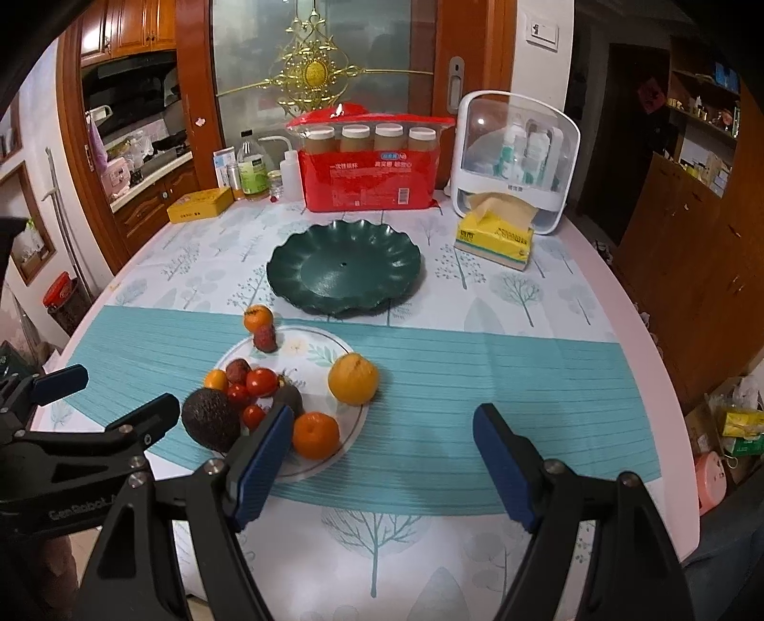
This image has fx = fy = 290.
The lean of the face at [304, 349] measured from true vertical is 89 degrees.
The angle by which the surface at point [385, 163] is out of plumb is 5 degrees.
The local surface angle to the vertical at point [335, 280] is 88 degrees.
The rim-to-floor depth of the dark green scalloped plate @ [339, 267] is 1.8 cm.
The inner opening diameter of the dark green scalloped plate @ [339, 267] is 22.0 cm.
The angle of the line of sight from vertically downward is 45 degrees.
